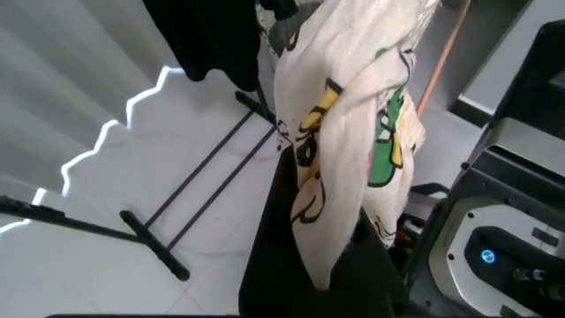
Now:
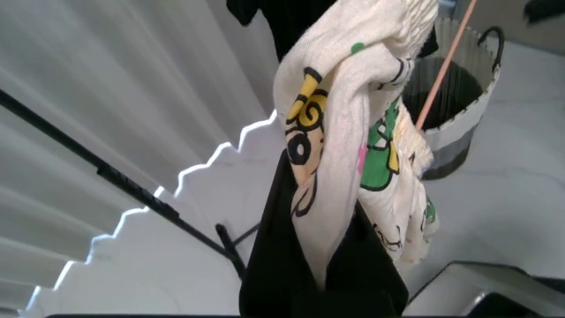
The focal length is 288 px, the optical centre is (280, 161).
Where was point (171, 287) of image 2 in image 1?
[85, 291]
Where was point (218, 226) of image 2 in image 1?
[123, 213]
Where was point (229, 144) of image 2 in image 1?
[115, 122]
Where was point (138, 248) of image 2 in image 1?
[28, 263]
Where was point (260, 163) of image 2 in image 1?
[157, 137]
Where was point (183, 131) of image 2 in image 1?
[49, 116]
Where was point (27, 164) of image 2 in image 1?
out of view
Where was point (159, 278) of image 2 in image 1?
[66, 287]
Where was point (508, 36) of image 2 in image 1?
out of view
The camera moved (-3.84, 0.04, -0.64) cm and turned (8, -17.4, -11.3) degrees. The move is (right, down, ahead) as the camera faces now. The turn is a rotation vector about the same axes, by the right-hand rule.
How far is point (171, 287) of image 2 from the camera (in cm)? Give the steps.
Same point in image 1: (85, 291)
Lens distortion: small
With the camera's turn undone = (85, 291) rotated by (-8, 17.4, 11.3) degrees = (164, 288)
Disparity in x = 164 − 171 = -7 px, too small to triangulate
Depth by eye ≈ 122.9 cm
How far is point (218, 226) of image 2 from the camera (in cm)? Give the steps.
Same point in image 1: (123, 213)
Lens distortion: small
With the camera's turn undone = (123, 213) rotated by (-8, 17.4, 11.3) degrees = (210, 226)
Disparity in x = 210 − 218 = -8 px, too small to triangulate
Depth by eye ≈ 130.5 cm
